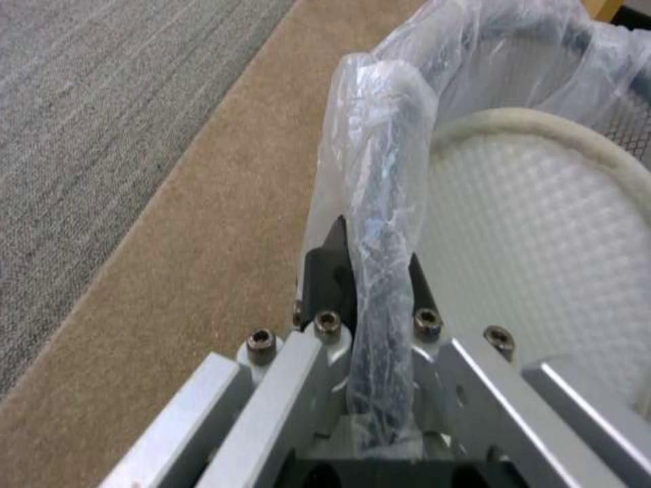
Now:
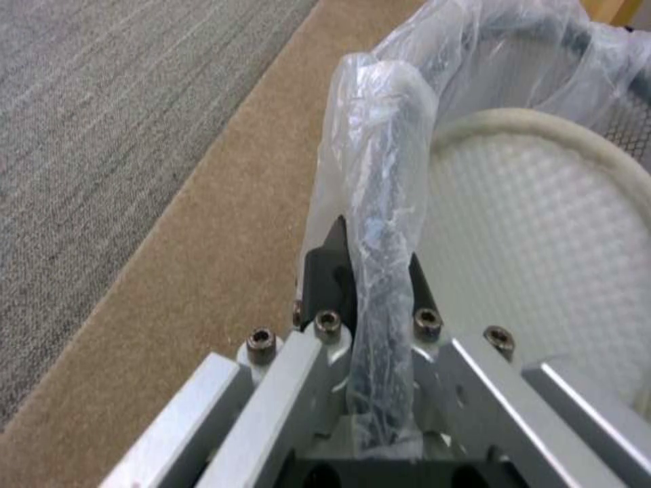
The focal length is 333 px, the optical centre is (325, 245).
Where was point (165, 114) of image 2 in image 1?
[148, 103]
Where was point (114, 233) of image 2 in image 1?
[95, 227]
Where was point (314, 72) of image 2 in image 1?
[305, 57]
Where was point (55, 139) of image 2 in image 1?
[32, 131]
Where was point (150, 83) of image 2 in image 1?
[133, 71]
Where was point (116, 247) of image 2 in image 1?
[98, 241]
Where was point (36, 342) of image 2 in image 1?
[12, 343]
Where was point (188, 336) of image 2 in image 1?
[173, 332]
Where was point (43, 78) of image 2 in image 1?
[20, 68]
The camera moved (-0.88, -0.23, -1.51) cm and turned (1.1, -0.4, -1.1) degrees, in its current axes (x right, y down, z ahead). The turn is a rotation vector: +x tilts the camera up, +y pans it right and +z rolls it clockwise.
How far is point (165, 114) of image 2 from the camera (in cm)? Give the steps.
Match in image 1: (148, 103)
Lens distortion: small, but non-square pixels can throw off triangulation
Depth ≈ 54.2 cm
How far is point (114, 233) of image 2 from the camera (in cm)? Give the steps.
Match in image 1: (95, 227)
Lens distortion: small
Corrected for the turn = (95, 227) rotated by (-1.1, 0.4, 1.1) degrees = (99, 229)
Parallax in x = 99 - 114 = -15 px
Pixels from centre = 99 - 325 = -226 px
Depth = (focal length · move right - pixels from centre · move ahead) / parallax = (333 · (-0.88) - (-226) · (-1.51)) / (-15) = (-293.04 - 341.26) / (-15) = -634.3 / (-15) = 42.3 cm
